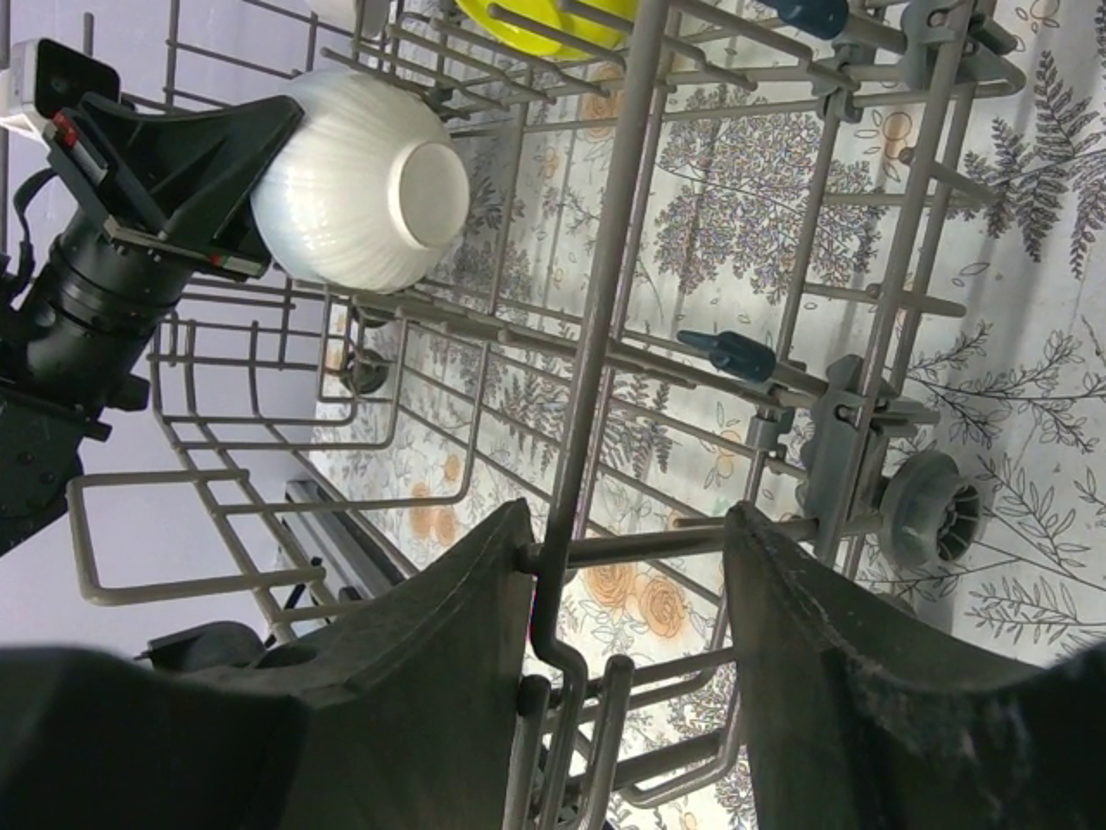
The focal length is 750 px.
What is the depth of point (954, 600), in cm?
23.3
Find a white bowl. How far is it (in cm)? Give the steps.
Pixel: (360, 197)
Edges: (336, 283), (393, 87)
Apparent size = sqrt((393 - 336)^2 + (283 - 87)^2) = 204 px
Physical size ≈ 9.8 cm
Distance from the camera = focal length * physical size / apparent size = 750 * 9.8 / 204 = 36.0 cm
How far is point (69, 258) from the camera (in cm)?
35.6
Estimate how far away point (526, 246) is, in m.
0.435
